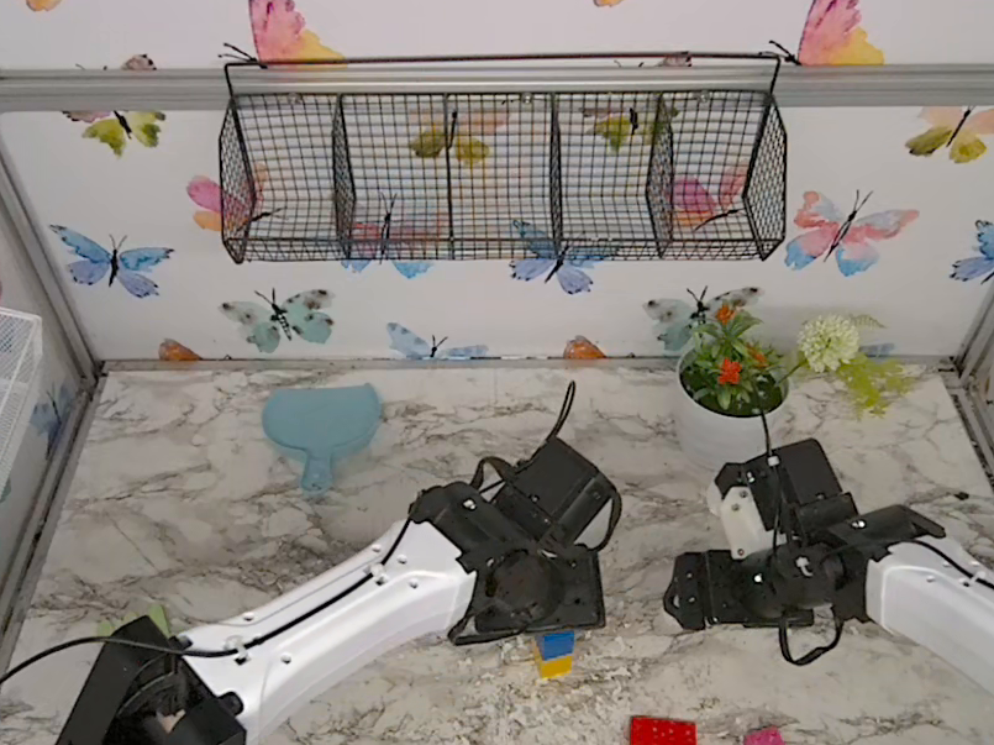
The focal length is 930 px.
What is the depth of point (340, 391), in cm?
121.5
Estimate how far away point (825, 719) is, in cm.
92.5
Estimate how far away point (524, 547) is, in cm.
60.9
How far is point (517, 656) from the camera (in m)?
0.968
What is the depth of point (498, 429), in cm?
116.9
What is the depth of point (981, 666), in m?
0.555
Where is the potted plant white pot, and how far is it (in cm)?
(731, 386), 101.1 cm
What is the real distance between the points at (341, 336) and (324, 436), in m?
0.161
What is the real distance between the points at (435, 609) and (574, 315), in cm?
70.2
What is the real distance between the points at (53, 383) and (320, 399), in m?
0.351
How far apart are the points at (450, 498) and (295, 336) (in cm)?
69.0
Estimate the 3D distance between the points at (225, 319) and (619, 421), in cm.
52.8
